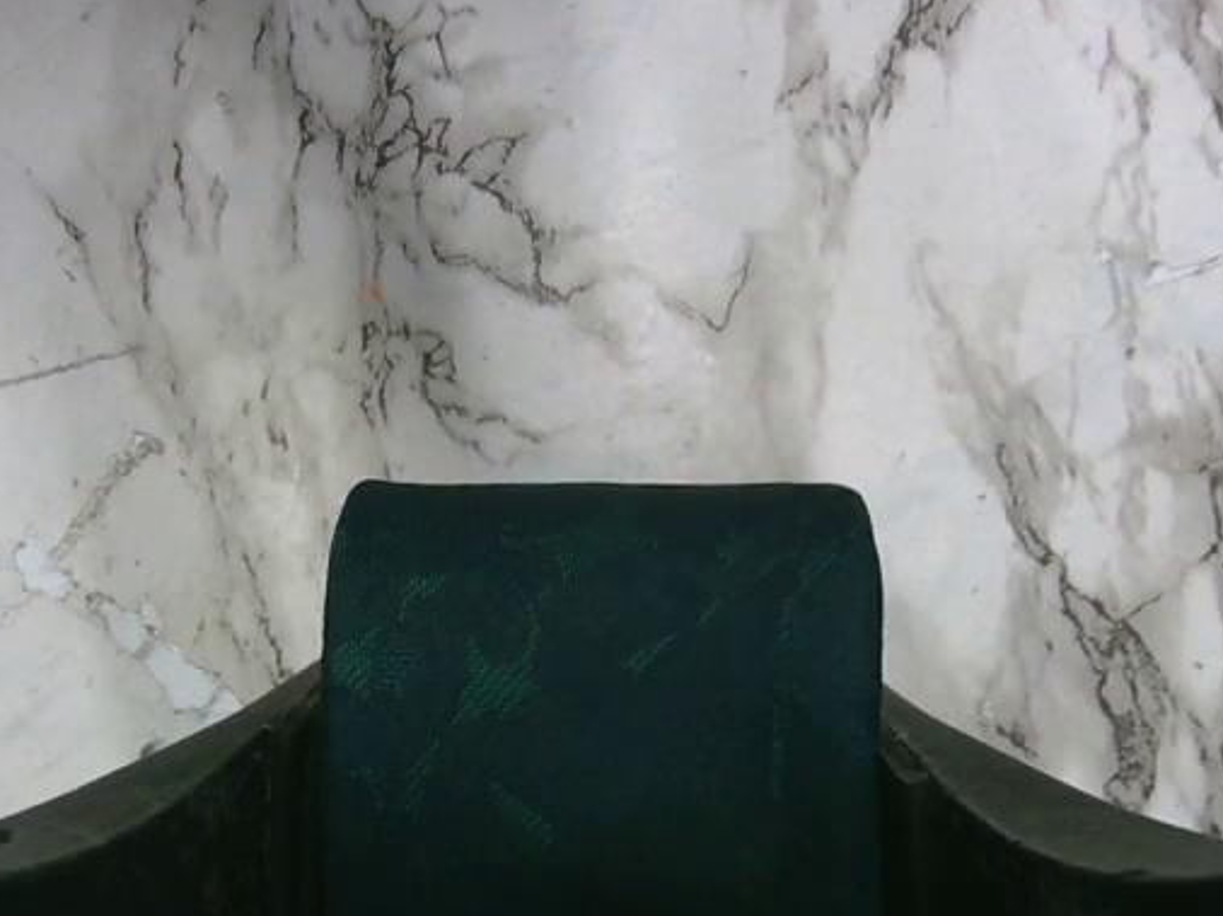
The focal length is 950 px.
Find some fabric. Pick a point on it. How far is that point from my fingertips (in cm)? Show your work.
Where the fingertips would meet: pixel (589, 665), depth ≈ 14.9 cm
Fabric: pixel (600, 692), depth ≈ 10.0 cm
Forward = object depth - fingertip depth = 10.0 - 14.9 = -4.9 cm
Right of the fingertips ≈ 0.3 cm
Down from the fingertips ≈ -0.4 cm
Total distance = √(forward² + right² + down²) = √((-4.9)² + 0.3² + (-0.4)²) = 4.9 cm
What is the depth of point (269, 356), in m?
0.158
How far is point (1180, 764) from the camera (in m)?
0.155
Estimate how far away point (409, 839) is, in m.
0.097
